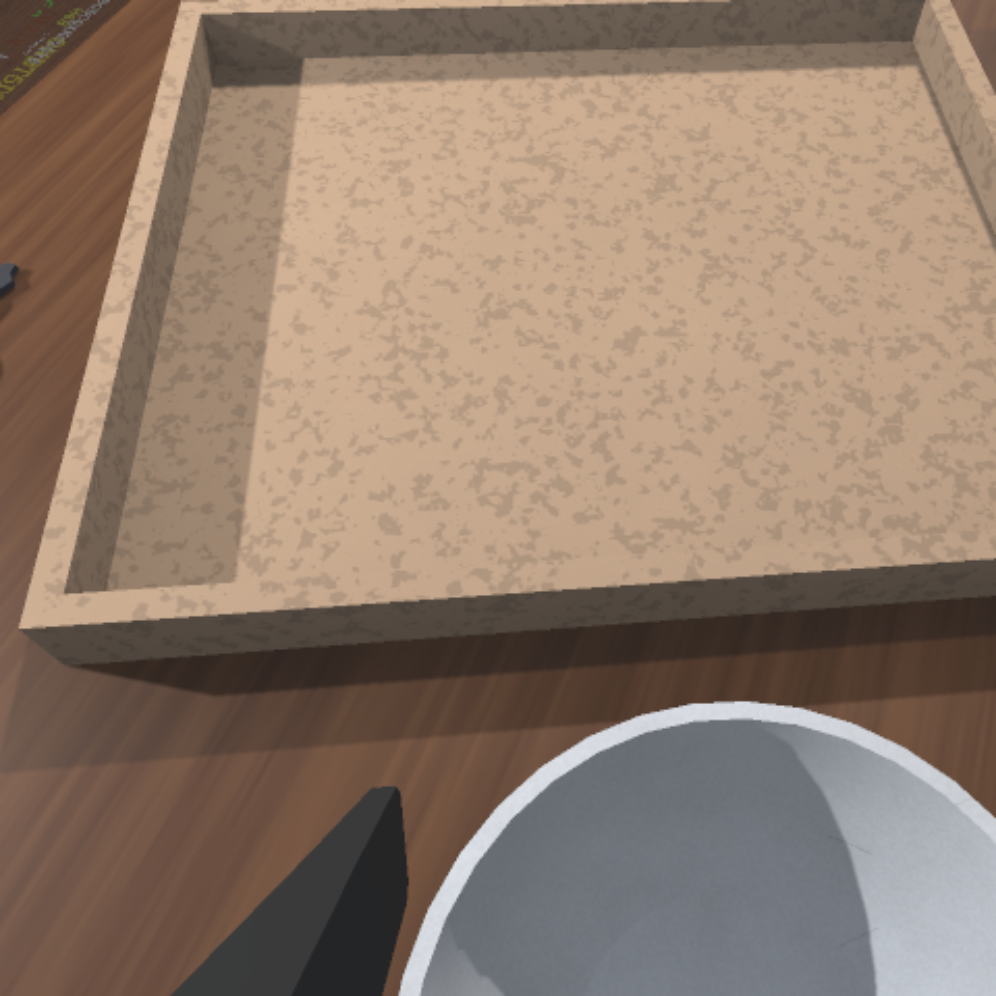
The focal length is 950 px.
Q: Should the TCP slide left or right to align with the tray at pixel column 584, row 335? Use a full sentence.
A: To reach the tray at pixel column 584, row 335, the hand has to go left.
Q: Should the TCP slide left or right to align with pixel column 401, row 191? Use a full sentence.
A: To reach pixel column 401, row 191, the hand has to go left.
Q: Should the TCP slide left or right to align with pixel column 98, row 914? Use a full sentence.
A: To reach pixel column 98, row 914, the hand has to go left.
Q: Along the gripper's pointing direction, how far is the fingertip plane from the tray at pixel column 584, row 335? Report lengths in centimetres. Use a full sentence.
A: In the pointing direction, the distance still to close between the jaws and the tray at pixel column 584, row 335 is 16 cm.
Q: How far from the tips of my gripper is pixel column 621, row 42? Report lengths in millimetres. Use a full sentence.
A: The Euclidean distance from the gripper fingertips to pixel column 621, row 42 is 276 mm.
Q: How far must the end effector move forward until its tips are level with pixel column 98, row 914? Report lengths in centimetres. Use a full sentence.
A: The fingertips would draw even with pixel column 98, row 914 after a forward move of 6 cm.
